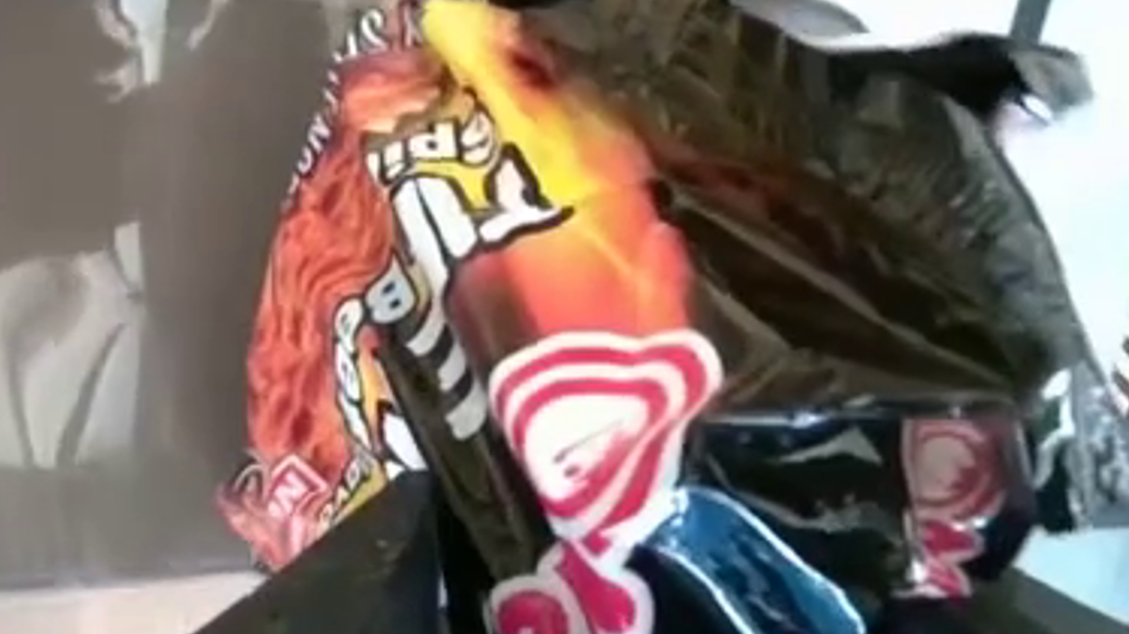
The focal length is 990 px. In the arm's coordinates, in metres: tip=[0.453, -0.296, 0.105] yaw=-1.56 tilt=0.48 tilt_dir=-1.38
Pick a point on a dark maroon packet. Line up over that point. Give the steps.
Dark maroon packet: pixel (671, 390)
Where the gripper would land: (298, 317)
Offset right in the picture ≈ -0.008 m (measured in the arm's xy plane; from this camera angle, the point appears right of the landing spot)
Offset up in the picture ≈ 0.024 m (measured in the arm's xy plane; from this camera angle, the point appears below the landing spot)
Picture right, in the arm's axes = (cos(yaw), sin(yaw)) = (cos(-1.56), sin(-1.56)) = (0.011, -1.000)
Picture up, in the arm's axes = (-sin(yaw), cos(yaw)) = (1.000, 0.011)
Move = offset right × picture right + offset up × picture up = -0.008 × (0.011, -1.000) + 0.024 × (1.000, 0.011) = (0.024, 0.008) m
New position = tip + move = (0.453, -0.296) + (0.024, 0.008) = (0.477, -0.288) m
Length of the move = √(0.024² + 0.008²) = 0.025 m
Lined up before moving (within 0.02 m)? 0.025 ≥ 0.02, so no
